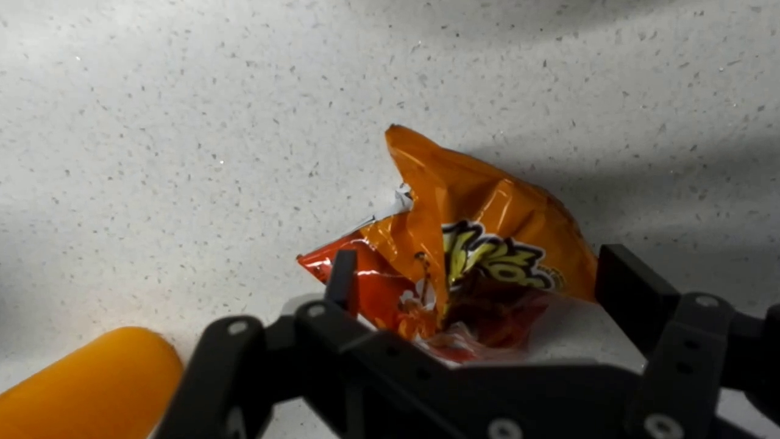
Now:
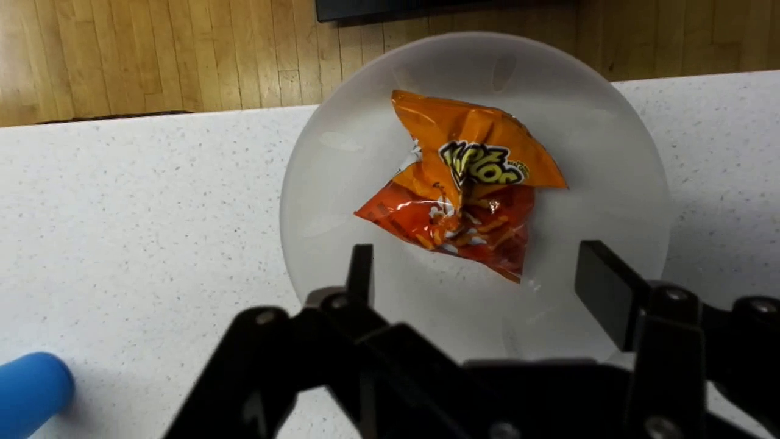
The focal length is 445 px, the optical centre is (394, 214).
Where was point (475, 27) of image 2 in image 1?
out of view
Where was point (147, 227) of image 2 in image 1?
out of view
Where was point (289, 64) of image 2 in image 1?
out of view
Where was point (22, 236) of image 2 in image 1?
out of view
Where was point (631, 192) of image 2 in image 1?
out of view
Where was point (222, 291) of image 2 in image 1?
[85, 20]
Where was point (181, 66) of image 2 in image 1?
out of view
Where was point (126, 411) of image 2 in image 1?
[18, 268]
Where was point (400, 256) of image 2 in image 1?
out of view
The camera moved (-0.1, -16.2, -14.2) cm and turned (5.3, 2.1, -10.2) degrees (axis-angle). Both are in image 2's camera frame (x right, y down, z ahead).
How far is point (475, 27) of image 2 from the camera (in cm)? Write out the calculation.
Match in image 1: out of view, so can't triangulate
Depth ≈ 110.1 cm
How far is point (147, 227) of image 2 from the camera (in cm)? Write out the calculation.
Match in image 1: out of view, so can't triangulate
Depth ≈ 36.1 cm
